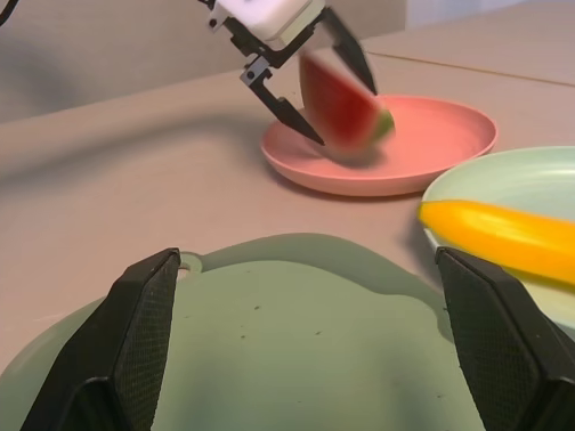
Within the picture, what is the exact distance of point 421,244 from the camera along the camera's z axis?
0.913 feet

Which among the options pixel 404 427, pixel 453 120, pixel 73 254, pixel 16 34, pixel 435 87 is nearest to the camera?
pixel 404 427

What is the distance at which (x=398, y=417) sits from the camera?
0.18m

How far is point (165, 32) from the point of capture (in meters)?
0.92

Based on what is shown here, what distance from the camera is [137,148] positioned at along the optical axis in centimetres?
47.4

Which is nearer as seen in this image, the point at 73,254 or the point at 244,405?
the point at 244,405

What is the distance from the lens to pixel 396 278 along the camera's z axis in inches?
9.77

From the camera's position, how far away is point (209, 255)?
0.28 m

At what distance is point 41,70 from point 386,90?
0.68m

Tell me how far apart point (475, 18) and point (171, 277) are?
3.191 ft

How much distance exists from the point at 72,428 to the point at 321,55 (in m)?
0.33

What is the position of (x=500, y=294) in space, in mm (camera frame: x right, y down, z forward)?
(46, 17, 98)

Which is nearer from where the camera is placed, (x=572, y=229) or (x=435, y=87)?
(x=572, y=229)

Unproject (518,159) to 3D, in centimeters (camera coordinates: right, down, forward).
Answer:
(16.6, -4.0, 32.9)

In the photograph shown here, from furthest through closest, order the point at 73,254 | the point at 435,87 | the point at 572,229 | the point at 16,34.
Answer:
the point at 16,34
the point at 435,87
the point at 73,254
the point at 572,229

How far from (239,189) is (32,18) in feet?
2.31

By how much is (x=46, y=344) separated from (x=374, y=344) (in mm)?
168

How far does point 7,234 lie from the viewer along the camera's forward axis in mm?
337

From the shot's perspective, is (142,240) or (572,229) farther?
(142,240)

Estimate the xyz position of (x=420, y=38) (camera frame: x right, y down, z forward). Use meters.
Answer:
(0.232, -0.310, 0.805)

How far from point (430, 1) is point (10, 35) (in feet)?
2.86

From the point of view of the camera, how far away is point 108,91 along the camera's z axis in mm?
926

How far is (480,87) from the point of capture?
20.92 inches
